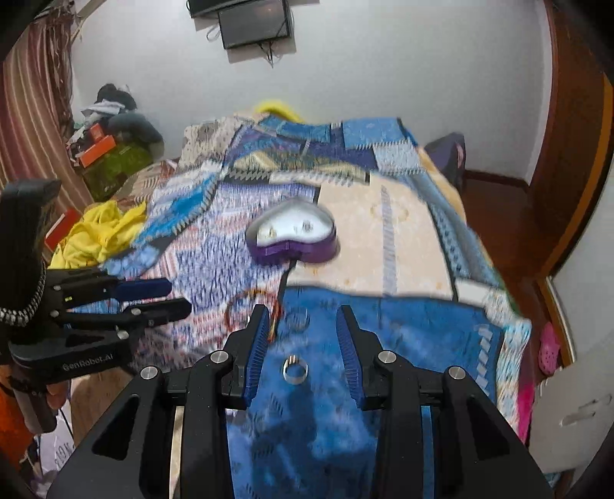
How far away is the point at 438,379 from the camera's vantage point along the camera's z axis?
65 millimetres

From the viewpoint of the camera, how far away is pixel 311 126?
83.0cm

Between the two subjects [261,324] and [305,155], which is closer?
[261,324]

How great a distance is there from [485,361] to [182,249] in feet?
1.15

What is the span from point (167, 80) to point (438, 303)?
6.149ft

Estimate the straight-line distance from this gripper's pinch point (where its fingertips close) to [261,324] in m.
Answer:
0.03

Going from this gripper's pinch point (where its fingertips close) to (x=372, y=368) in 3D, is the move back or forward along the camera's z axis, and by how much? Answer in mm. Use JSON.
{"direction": "back", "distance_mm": 55}

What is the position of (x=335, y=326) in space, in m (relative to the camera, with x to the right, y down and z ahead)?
(0.030, 0.059, 0.189)

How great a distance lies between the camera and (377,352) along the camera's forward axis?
8.2 cm

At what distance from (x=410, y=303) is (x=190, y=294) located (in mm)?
213

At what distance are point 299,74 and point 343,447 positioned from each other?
1558 millimetres

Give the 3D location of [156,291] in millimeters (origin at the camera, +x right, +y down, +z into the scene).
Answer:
(-122, 32, 175)

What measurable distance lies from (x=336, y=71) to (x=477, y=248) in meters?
1.34

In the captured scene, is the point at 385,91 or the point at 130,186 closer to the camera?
the point at 130,186

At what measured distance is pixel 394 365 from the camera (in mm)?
71

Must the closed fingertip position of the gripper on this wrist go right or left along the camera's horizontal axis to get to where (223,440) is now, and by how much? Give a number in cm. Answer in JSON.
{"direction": "left", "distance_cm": 2.1}

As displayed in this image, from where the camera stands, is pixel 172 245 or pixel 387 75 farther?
pixel 387 75

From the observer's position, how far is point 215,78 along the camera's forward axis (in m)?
1.14

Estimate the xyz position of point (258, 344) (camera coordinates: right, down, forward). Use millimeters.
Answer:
(-17, 38, 92)

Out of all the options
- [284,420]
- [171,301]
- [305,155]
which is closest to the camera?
[284,420]

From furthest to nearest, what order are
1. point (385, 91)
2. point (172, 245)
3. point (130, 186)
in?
point (385, 91), point (130, 186), point (172, 245)

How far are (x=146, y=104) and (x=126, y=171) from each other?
0.55 m

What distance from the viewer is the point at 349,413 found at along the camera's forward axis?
5.32 inches

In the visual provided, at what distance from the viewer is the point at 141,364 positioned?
0.16 meters

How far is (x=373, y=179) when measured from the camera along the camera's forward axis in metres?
0.37

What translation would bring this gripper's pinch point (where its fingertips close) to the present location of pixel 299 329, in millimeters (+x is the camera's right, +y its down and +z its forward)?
(-1, 28, 67)

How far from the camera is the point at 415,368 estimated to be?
0.235ft
